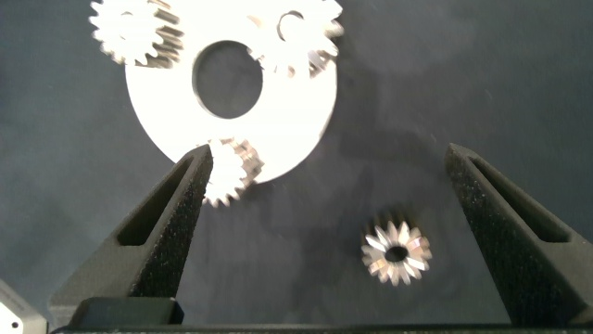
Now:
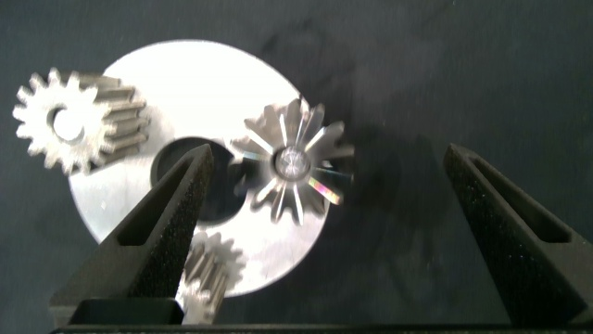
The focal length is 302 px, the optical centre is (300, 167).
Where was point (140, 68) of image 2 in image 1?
out of view
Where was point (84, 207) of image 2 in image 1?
[141, 114]
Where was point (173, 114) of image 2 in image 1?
[201, 23]
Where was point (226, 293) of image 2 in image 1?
[257, 179]
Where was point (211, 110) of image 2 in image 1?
[229, 15]
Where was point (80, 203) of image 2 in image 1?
[138, 111]
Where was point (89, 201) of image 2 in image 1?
[144, 109]
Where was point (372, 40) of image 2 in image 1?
out of view
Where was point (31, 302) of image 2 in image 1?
[110, 210]
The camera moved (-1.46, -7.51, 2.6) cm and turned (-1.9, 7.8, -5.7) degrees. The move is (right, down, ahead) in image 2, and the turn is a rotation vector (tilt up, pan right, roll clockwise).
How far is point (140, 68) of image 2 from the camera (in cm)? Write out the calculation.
In image 1: out of view, so can't triangulate
Estimated depth ≈ 13.8 cm
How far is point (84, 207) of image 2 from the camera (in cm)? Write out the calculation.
In image 1: (141, 114)
Lens distortion: small
Corrected for the turn = (141, 114) rotated by (1.9, -7.8, 5.7) degrees = (90, 79)
Disparity in y = 79 − 207 = -128 px
Pixels from centre = 79 − 167 = -88 px
Depth = (focal length × move down − pixels from centre × move ahead) ÷ disparity = (302 × (-7.51) − (-88) × 2.6) ÷ (-128) = (-2268.02 − (-228.8)) ÷ (-128) = -2039.22 ÷ (-128) = 15.9 cm
